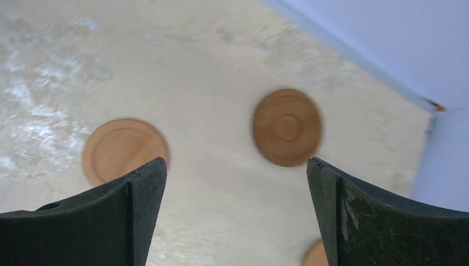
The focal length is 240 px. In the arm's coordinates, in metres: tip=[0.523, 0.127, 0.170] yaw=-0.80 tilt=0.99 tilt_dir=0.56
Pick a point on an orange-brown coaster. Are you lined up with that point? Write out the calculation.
Orange-brown coaster: at (126, 142)
Spot straight below the gripper: (198, 156)
Gap right in the image ≈ -0.083 m
Gap up in the image ≈ 0.016 m
Image right, in the arm's axes = (cos(yaw), sin(yaw)) = (cos(-0.80), sin(-0.80)) = (0.697, -0.717)
Image up, in the arm's axes = (-sin(yaw), cos(yaw)) = (0.717, 0.697)
Move = gap right · image right + gap up · image up = -0.083 · (0.697, -0.717) + 0.016 · (0.717, 0.697) = (-0.046, 0.071) m
Target = tip + move = (0.523, 0.127) + (-0.046, 0.071) = (0.477, 0.198) m
Distance to move = √((-0.046)² + 0.071²) = 0.085 m
Lined up (within 0.02 m)? 0.085 ≥ 0.02, so no
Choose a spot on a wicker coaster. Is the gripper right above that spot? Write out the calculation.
Wicker coaster: at (318, 253)
Spot straight below the gripper: (198, 156)
Gap right in the image ≈ 0.177 m
Gap up in the image ≈ -0.144 m
Image right, in the arm's axes = (cos(yaw), sin(yaw)) = (cos(-0.80), sin(-0.80)) = (0.697, -0.717)
Image up, in the arm's axes = (-sin(yaw), cos(yaw)) = (0.717, 0.697)
Move = gap right · image right + gap up · image up = 0.177 · (0.697, -0.717) + (-0.144) · (0.717, 0.697) = (0.020, -0.227) m
Target = tip + move = (0.523, 0.127) + (0.020, -0.227) = (0.543, -0.100) m
Distance to move = √(0.020² + (-0.227)²) = 0.228 m
Lined up (within 0.02 m)? 0.228 ≥ 0.02, so no
